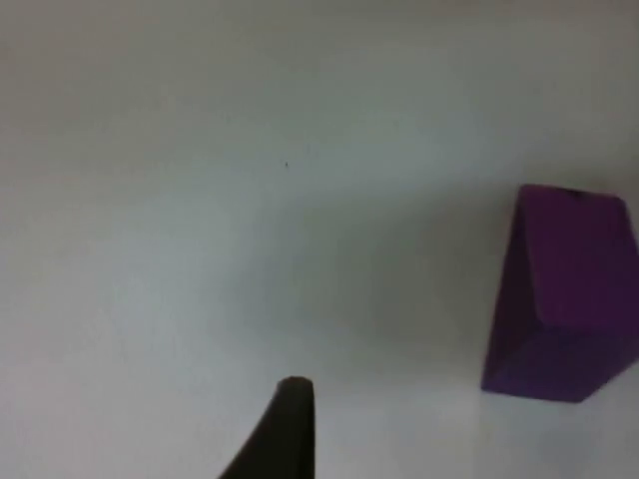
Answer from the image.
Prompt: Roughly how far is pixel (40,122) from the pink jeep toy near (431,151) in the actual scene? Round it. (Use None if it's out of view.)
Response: None

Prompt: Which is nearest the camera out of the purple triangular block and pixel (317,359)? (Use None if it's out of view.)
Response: The purple triangular block.

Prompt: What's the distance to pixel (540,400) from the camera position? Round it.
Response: 7 inches.

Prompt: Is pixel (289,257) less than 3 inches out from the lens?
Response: No.

